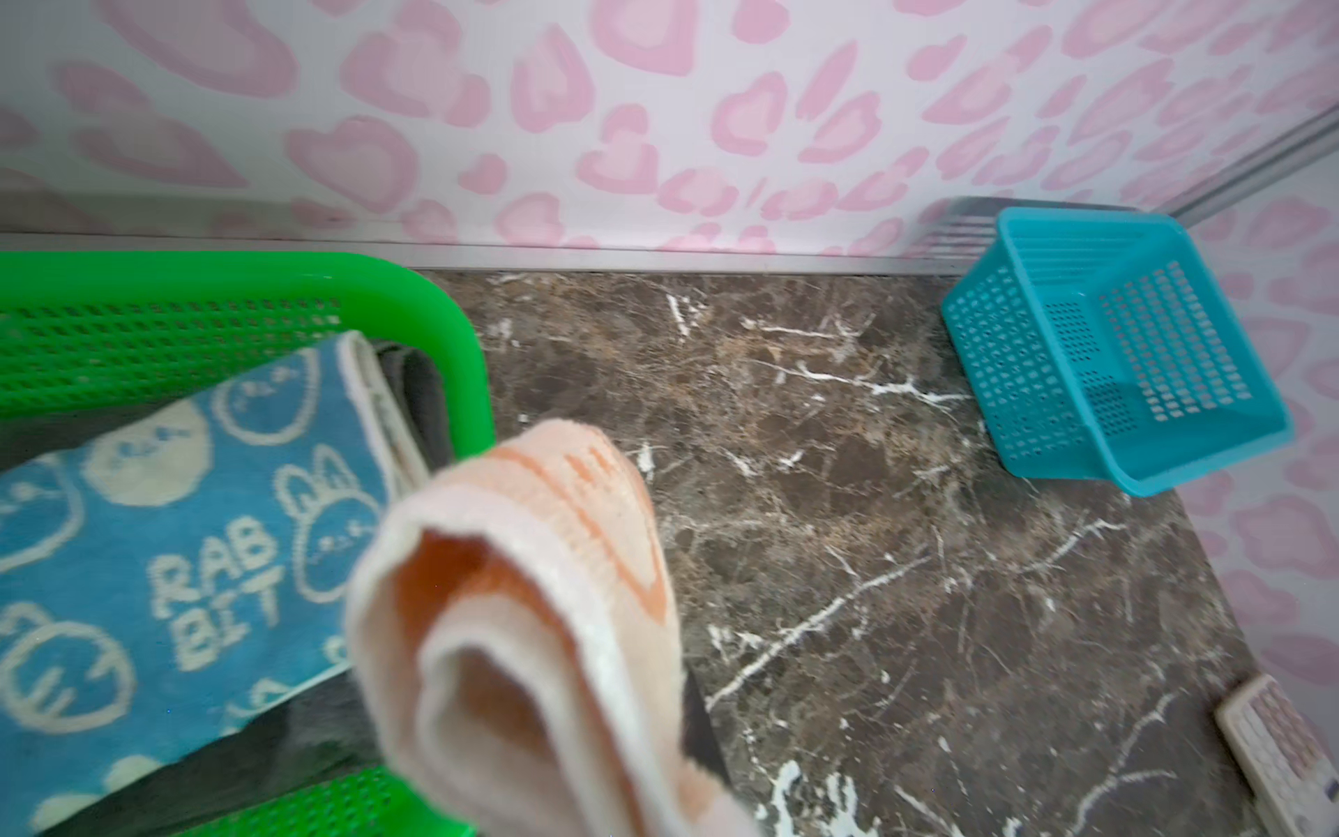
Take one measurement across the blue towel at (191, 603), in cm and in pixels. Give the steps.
True span ≈ 13.5 cm
Opposite edges: (114, 432), (245, 723)
Apparent span = √((245 - 114)² + (723 - 432)²) = 319 px
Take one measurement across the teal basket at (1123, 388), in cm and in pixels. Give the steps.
True span ≈ 26.3 cm
Opposite edges: (1051, 209), (1166, 489)
Apparent span = √((1166 - 1051)² + (489 - 209)²) = 303 px
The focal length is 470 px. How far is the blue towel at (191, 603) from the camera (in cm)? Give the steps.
Depth = focal length × true span / apparent span = 470 × 13.5 / 319 = 19.9 cm
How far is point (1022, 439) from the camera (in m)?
0.46
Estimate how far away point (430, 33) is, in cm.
24.7
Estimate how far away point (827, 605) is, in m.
0.38
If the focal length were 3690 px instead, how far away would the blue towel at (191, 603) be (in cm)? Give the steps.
Depth = focal length × true span / apparent span = 3690 × 13.5 / 319 = 156.2 cm
